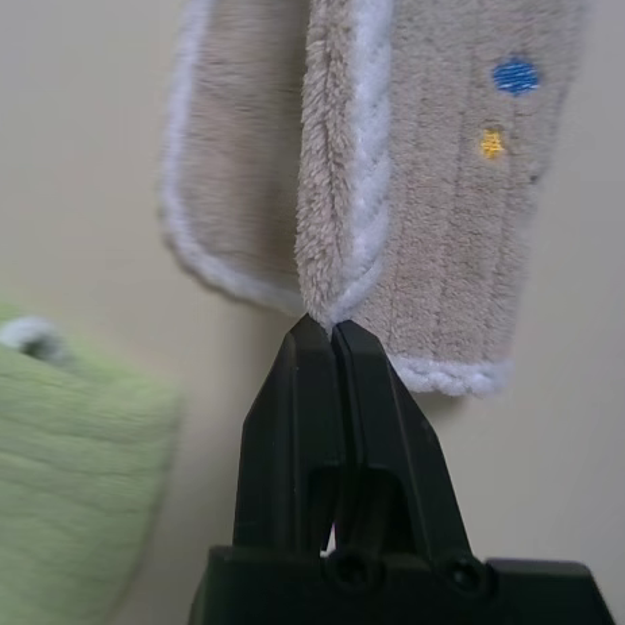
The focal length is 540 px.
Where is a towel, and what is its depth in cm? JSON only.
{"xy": [438, 77], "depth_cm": 16.6}
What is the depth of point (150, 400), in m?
0.20
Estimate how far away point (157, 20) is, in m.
0.18
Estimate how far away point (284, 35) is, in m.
0.17
